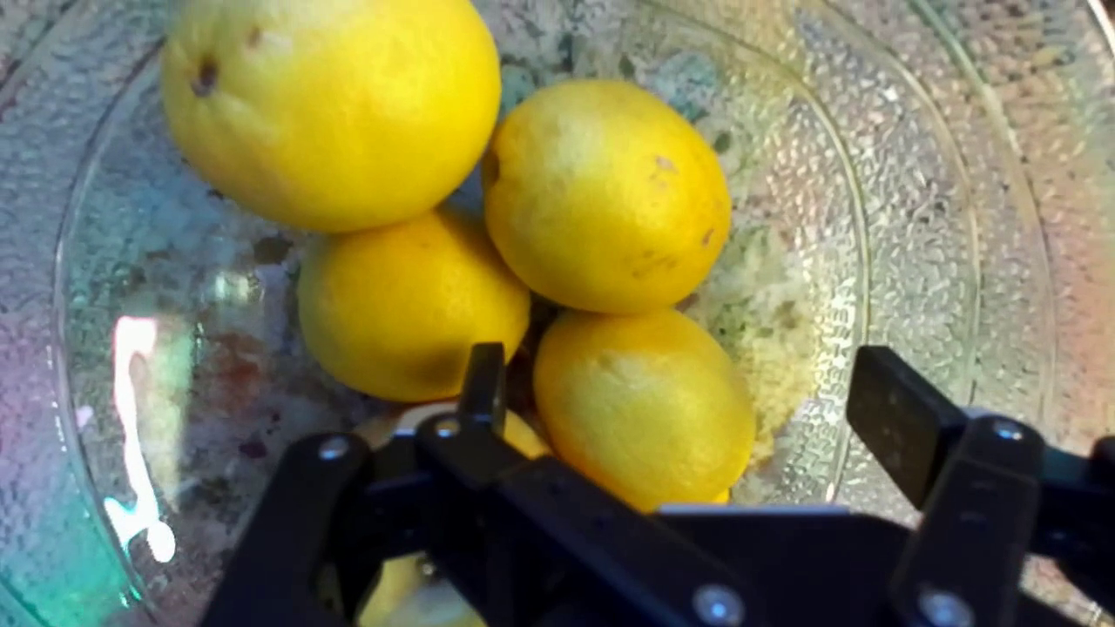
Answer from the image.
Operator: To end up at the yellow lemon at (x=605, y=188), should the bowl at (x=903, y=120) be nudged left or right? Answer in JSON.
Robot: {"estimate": "left"}
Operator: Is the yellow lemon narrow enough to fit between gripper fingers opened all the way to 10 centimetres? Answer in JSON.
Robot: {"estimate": true}
